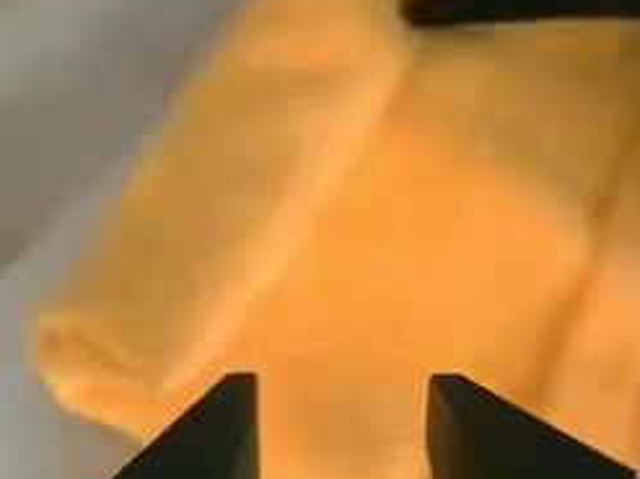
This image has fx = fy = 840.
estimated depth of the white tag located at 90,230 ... Not found.
